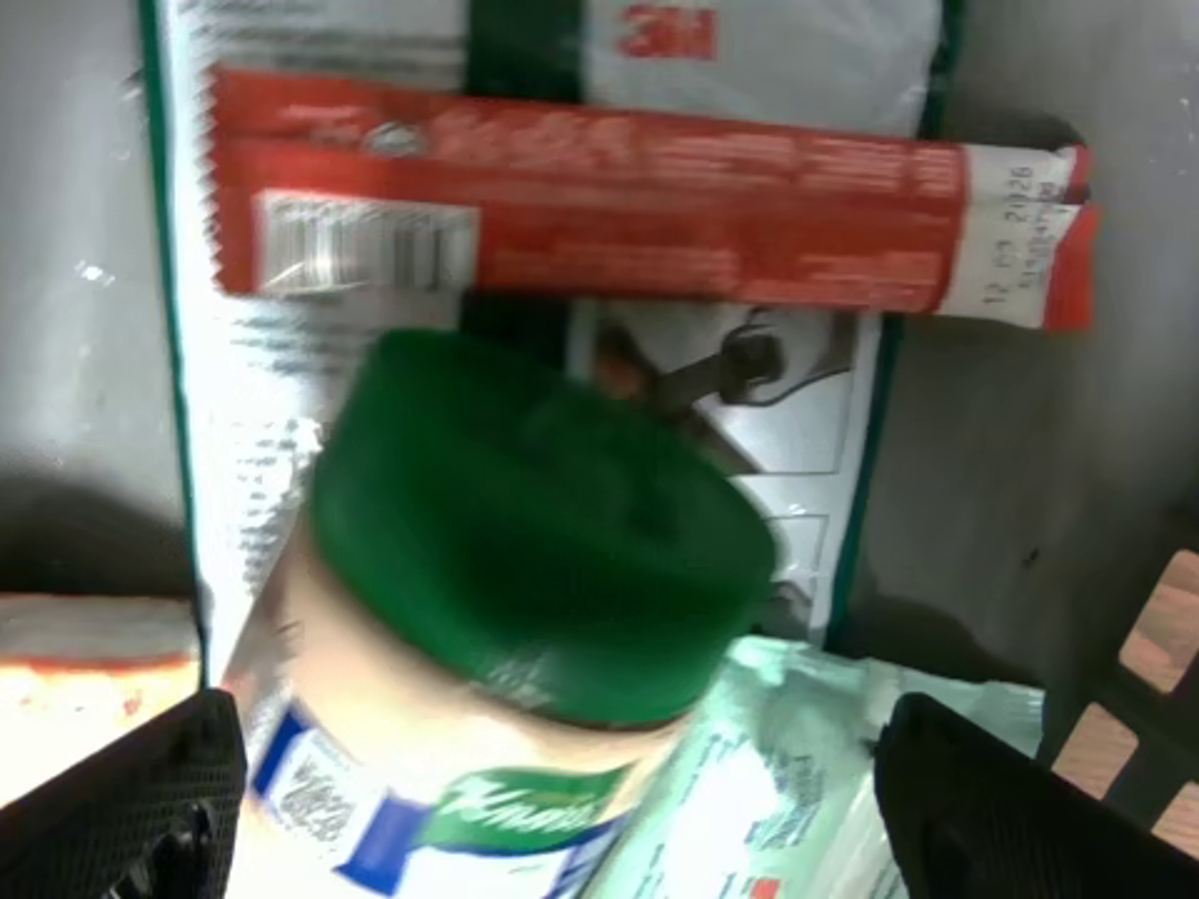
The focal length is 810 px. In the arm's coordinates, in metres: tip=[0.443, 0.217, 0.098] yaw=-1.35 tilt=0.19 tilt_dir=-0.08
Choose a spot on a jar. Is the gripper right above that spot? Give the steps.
Jar: at (513, 595)
Where the gripper would land: (547, 735)
Gap right in the picture ≈ -0.004 m
Gap up in the picture ≈ 0.018 m
Picture right, in the arm's axes = (cos(yaw), sin(yaw)) = (cos(-1.35), sin(-1.35)) = (0.219, -0.976)
Picture up, in the arm's axes = (-sin(yaw), cos(yaw)) = (0.976, 0.219)
Move = gap right · picture right + gap up · picture up = -0.004 · (0.219, -0.976) + 0.018 · (0.976, 0.219) = (0.017, 0.008) m
Target = tip + move = (0.443, 0.217) + (0.017, 0.008) = (0.460, 0.225) m
Distance to move = √(0.017² + 0.008²) = 0.019 m
Lined up (within 0.02 m)? 0.019 < 0.02, so yes
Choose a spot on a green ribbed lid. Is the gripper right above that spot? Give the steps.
Green ribbed lid: at (545, 545)
Where the gripper would land: (547, 735)
Gap right in the picture ≈ 0.000 m
Gap up in the picture ≈ 0.023 m
Picture right, in the arm's axes = (cos(yaw), sin(yaw)) = (cos(-1.35), sin(-1.35)) = (0.219, -0.976)
Picture up, in the arm's axes = (-sin(yaw), cos(yaw)) = (0.976, 0.219)
Move = gap right · picture right + gap up · picture up = 0.000 · (0.219, -0.976) + 0.023 · (0.976, 0.219) = (0.022, 0.005) m
Target = tip + move = (0.443, 0.217) + (0.022, 0.005) = (0.465, 0.222) m
Distance to move = √(0.022² + 0.005²) = 0.023 m
Lined up (within 0.02 m)? 0.023 ≥ 0.02, so no
